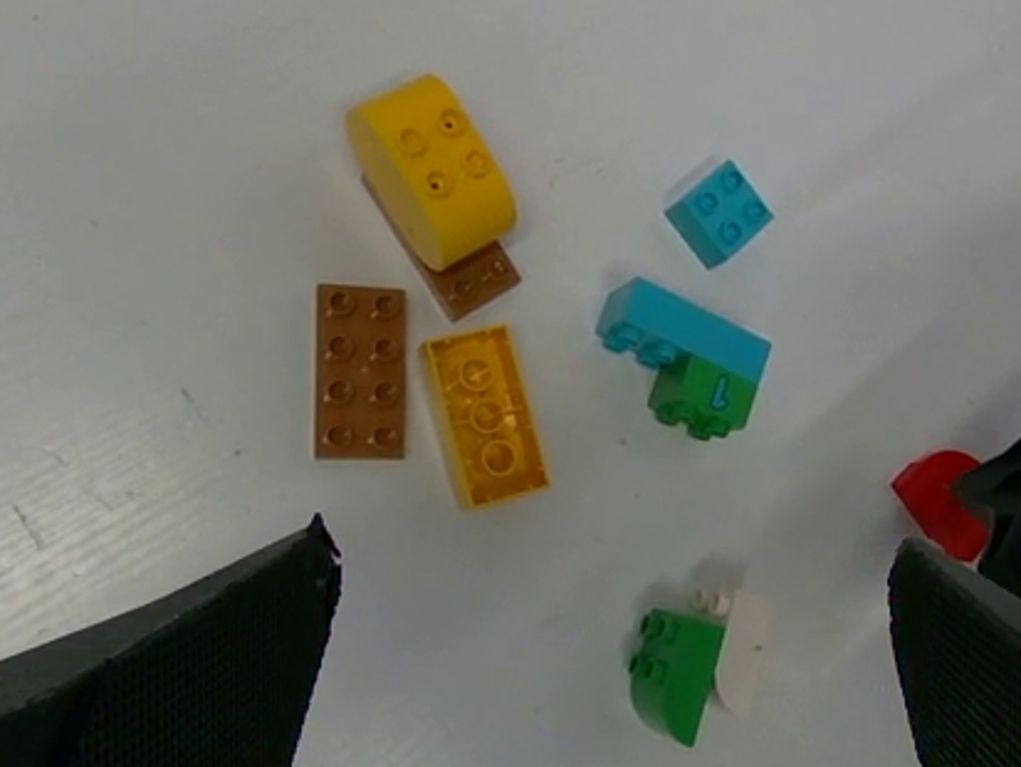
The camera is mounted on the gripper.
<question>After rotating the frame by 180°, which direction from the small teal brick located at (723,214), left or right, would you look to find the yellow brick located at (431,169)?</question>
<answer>right</answer>
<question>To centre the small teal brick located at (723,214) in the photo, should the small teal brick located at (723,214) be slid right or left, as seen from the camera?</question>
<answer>left</answer>
